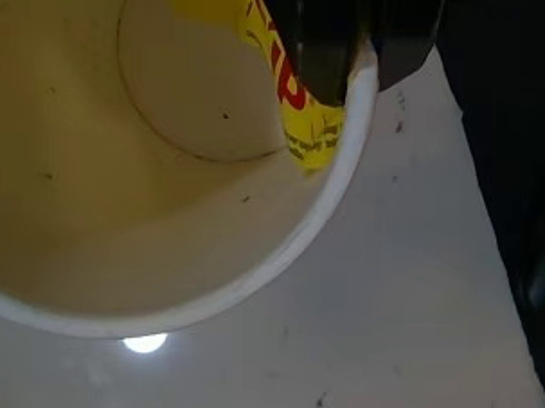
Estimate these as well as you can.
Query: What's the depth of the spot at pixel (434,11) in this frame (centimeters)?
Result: Maybe 7.5 cm.
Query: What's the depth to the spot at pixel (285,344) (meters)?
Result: About 0.567 m.
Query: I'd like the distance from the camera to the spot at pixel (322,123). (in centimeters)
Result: Maybe 10.4 cm.
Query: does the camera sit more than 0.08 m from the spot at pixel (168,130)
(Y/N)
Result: Y
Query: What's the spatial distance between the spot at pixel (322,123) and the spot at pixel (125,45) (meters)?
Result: ~0.094 m
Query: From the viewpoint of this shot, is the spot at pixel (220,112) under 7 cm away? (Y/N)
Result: N
